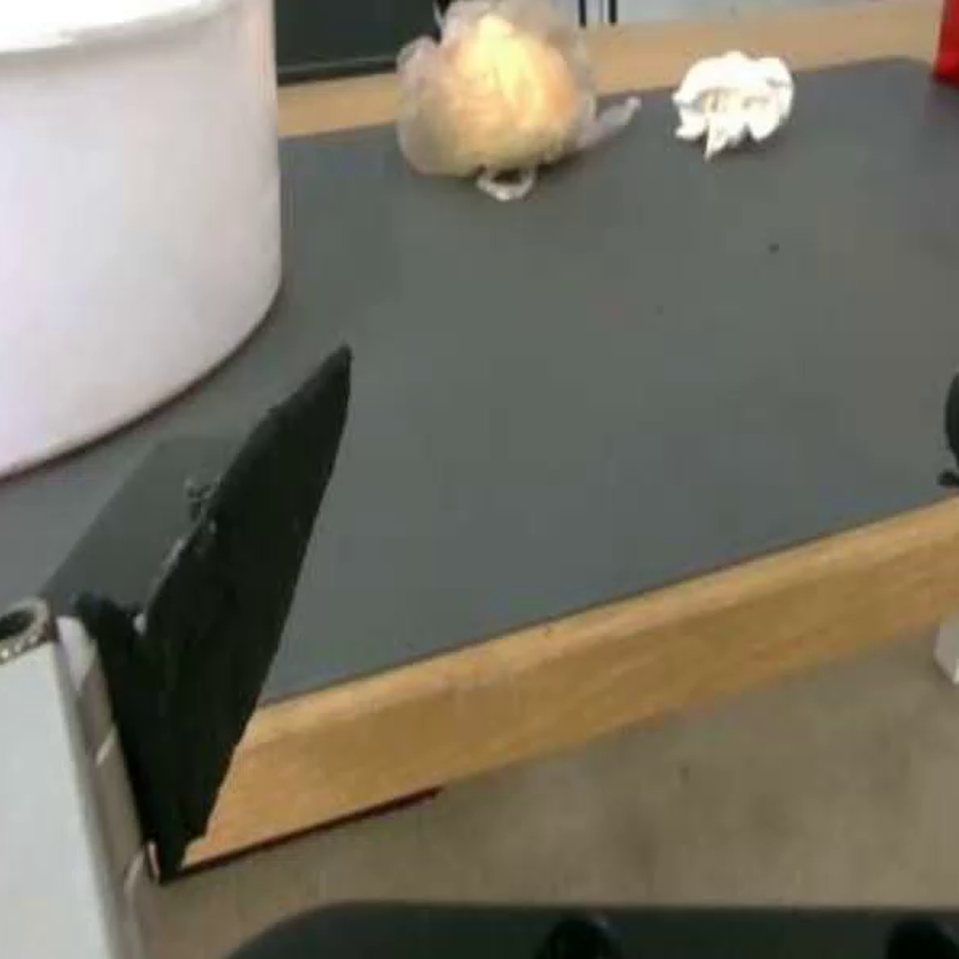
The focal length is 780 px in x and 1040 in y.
Along its longest axis, the white tissue at 733,100 measures 6 cm.
The white tissue at 733,100 appears at a camera distance of 41 cm.
